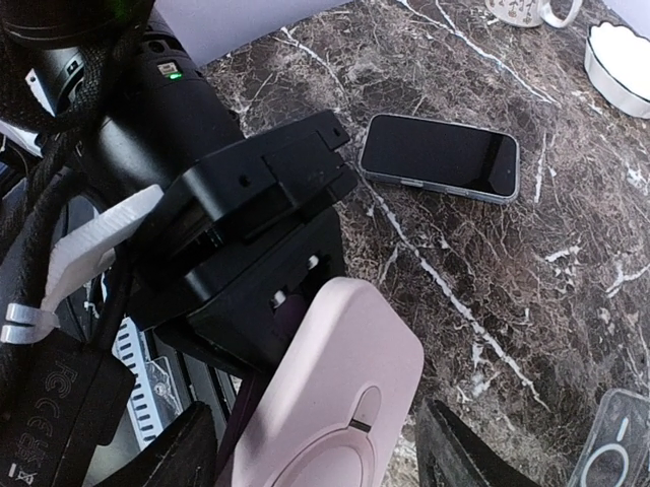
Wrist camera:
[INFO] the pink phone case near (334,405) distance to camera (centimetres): 10
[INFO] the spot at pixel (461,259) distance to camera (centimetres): 28
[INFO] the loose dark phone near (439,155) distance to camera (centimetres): 30
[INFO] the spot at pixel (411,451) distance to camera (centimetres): 24
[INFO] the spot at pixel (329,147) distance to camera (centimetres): 10
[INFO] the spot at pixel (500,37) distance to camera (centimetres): 34
